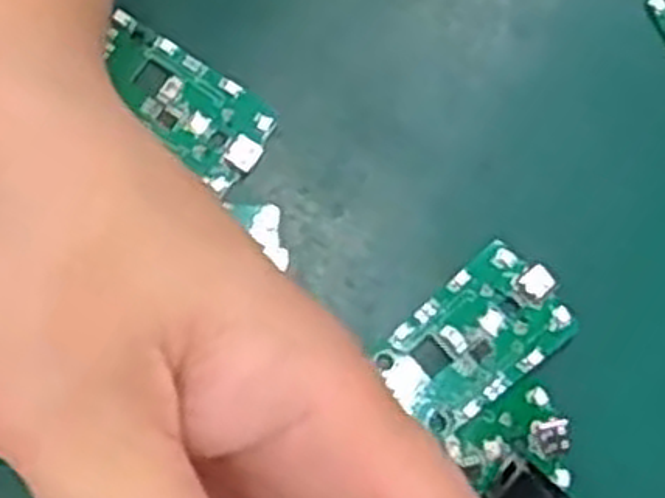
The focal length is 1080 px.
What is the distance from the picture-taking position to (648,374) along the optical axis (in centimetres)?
29.3

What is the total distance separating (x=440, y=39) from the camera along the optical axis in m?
0.31

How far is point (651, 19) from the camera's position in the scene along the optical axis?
31.3 centimetres

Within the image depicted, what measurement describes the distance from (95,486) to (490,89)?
202 mm

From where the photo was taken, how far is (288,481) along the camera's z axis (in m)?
0.15

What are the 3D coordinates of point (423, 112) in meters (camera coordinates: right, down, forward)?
(0.025, -0.038, 0.305)

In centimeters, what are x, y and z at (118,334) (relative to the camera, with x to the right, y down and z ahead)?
(-2.7, 1.1, 13.7)

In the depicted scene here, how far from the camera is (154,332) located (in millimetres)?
139

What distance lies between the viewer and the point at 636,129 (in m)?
0.31

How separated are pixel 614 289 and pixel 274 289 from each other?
6.67 inches

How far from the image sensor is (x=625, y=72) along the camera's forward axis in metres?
0.31

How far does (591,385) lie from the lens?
291 millimetres

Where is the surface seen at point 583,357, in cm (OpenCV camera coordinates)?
(6.6, 2.9, 29.2)

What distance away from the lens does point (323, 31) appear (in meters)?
0.30

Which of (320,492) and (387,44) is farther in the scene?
(387,44)

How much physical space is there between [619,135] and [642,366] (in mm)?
64

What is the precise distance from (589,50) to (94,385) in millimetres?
217

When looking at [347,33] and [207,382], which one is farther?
[347,33]

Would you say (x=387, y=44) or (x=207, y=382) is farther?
(x=387, y=44)
